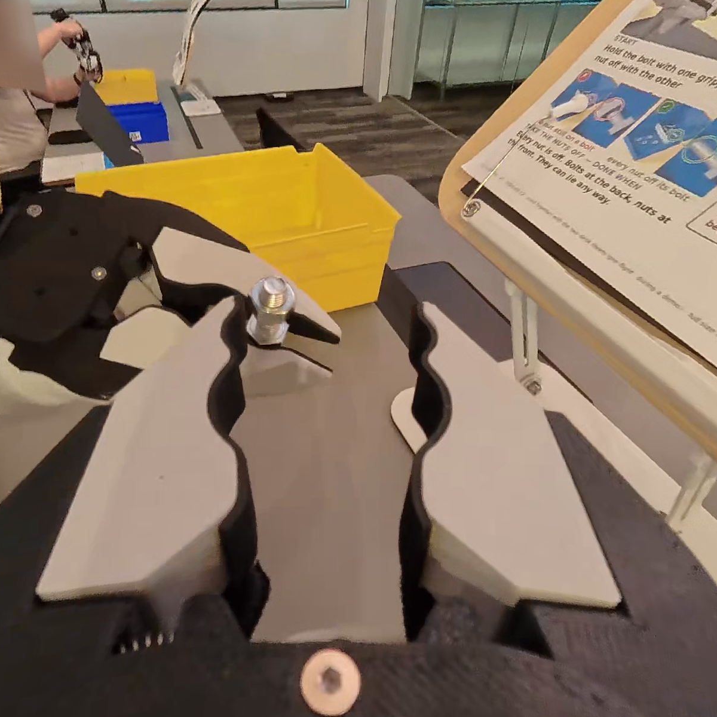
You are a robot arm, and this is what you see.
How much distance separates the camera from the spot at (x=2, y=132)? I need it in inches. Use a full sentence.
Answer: The spot at (x=2, y=132) lies at roughly 71.7 in from the camera.
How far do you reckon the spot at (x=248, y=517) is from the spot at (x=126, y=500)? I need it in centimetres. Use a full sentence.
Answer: The real-world distance between the spot at (x=248, y=517) and the spot at (x=126, y=500) is approximately 1.9 cm.
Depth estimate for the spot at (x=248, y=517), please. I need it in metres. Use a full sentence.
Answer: Relative to the camera, the spot at (x=248, y=517) sits at a depth of 0.076 m.
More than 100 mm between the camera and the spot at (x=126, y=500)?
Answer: no
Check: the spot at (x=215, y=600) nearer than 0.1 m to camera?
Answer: yes
